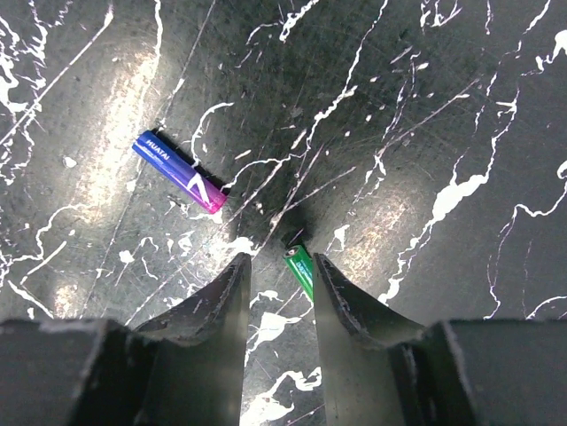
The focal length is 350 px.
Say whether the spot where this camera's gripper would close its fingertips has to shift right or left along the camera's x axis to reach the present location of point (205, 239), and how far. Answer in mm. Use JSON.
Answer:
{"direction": "left", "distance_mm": 37}

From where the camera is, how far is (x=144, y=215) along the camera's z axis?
0.16 meters

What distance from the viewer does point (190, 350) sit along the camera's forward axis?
0.05 m

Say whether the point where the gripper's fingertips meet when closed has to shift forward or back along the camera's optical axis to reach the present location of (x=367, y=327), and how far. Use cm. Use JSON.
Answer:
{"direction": "back", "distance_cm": 7.7}

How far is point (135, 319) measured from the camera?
0.18m

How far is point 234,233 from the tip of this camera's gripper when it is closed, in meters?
0.03

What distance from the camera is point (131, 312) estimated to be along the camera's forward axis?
0.583 feet

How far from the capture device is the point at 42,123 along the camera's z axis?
0.467 ft

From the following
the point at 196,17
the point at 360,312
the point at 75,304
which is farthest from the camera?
the point at 75,304

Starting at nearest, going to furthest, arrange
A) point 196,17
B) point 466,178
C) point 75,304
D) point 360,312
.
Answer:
point 360,312 < point 196,17 < point 466,178 < point 75,304

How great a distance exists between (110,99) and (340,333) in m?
0.13

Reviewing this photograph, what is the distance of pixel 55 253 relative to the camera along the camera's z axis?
0.17 meters

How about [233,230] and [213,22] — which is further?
[233,230]

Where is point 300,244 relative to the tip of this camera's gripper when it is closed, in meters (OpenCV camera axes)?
(0.008, -0.006, 0.015)

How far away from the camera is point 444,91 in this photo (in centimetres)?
13.9

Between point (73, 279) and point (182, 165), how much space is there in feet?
0.28

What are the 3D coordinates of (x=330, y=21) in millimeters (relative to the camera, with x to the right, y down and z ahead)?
(17, -73, 130)

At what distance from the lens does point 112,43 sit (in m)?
0.13

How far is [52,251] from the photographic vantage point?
16.4 cm

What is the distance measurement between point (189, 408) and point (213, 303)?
32 millimetres

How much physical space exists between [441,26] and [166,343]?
0.474ft

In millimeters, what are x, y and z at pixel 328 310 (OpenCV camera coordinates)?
(11, 25, 93)

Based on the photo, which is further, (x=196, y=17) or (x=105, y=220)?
(x=105, y=220)

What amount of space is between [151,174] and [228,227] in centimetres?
4.1

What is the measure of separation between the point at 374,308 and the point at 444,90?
0.327 ft

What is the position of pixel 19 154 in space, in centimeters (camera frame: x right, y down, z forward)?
(-11.5, -2.6, 14.7)

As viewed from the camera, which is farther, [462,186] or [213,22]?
[462,186]
